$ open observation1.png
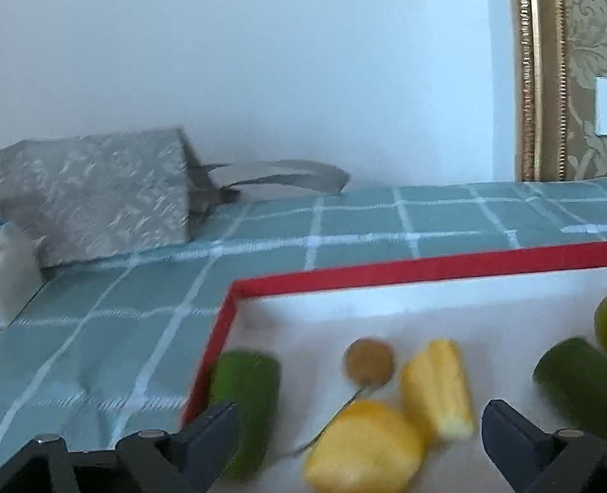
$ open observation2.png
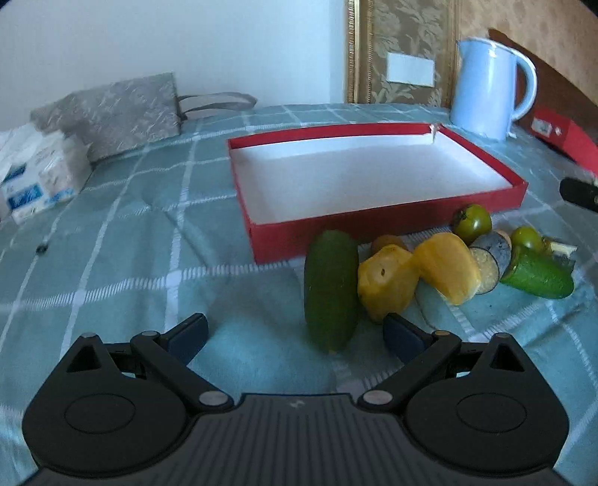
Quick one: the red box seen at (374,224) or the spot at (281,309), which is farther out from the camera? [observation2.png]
red box seen at (374,224)
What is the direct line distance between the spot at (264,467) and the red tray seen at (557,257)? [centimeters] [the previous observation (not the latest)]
23.7
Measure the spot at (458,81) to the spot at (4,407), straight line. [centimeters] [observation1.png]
71.7
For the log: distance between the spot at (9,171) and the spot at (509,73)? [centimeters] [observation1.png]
65.1
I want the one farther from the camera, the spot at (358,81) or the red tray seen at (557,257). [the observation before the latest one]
spot at (358,81)
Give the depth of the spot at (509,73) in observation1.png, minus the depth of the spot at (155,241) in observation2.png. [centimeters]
39.1
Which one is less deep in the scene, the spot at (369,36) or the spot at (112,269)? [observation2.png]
spot at (112,269)
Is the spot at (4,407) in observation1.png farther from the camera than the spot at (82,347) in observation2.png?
yes
